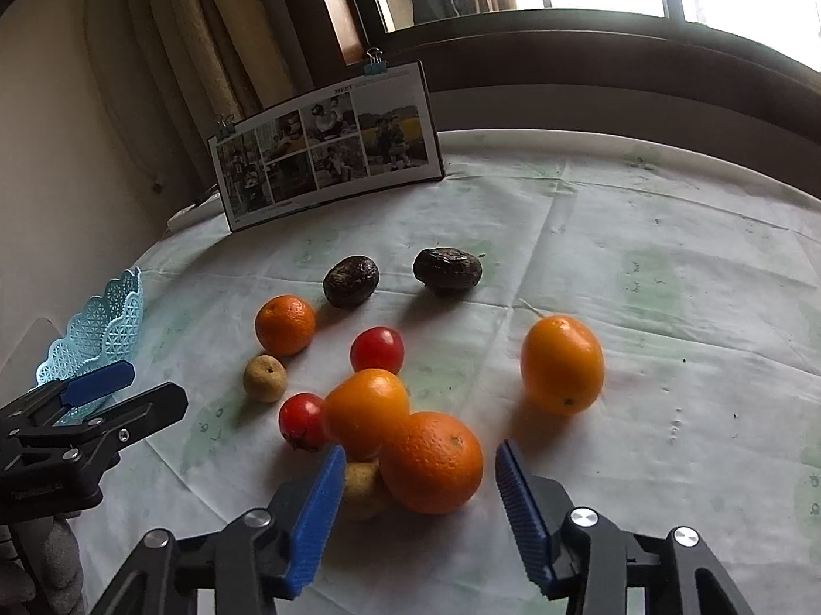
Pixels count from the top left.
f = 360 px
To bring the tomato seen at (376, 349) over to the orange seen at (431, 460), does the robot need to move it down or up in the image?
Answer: down
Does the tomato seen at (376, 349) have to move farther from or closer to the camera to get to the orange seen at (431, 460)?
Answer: closer
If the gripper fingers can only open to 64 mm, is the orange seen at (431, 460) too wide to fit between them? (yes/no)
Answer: no
